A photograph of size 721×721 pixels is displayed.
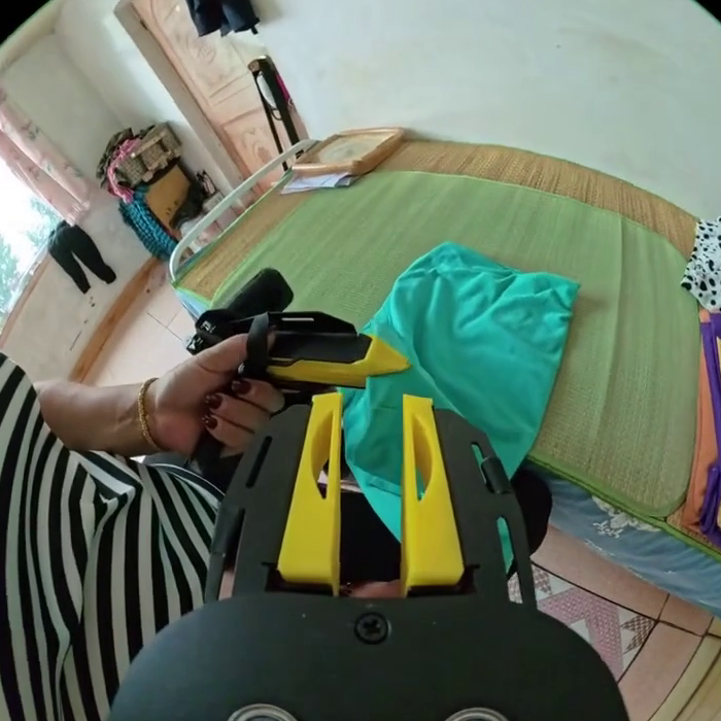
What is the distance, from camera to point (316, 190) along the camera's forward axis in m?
1.08

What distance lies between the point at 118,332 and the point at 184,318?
1.40 m

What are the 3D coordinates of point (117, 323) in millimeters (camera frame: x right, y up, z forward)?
(-2854, 541, 2709)

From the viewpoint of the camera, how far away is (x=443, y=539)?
5.9 centimetres

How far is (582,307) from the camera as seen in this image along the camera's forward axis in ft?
1.61

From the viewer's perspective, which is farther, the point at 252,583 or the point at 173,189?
the point at 173,189

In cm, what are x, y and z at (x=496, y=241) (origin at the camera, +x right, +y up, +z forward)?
(34.0, 31.0, 65.7)

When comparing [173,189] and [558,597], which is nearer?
[558,597]

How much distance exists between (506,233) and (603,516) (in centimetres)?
67.6

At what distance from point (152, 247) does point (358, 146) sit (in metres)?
2.73

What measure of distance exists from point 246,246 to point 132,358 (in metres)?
2.22

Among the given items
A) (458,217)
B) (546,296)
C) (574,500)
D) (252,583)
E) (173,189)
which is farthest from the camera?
(173,189)

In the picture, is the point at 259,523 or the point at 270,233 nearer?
the point at 259,523

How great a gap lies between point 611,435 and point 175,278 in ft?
4.72

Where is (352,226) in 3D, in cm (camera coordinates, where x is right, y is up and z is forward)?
(-2.5, 41.8, 85.2)

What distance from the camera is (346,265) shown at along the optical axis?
2.472 ft

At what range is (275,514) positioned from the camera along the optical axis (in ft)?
0.21

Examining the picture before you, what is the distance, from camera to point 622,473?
12.42 inches

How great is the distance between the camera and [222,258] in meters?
1.02

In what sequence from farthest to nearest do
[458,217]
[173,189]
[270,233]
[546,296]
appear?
[173,189] → [270,233] → [458,217] → [546,296]

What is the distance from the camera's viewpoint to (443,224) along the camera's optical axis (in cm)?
74.3

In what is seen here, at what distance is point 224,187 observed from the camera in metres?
2.31
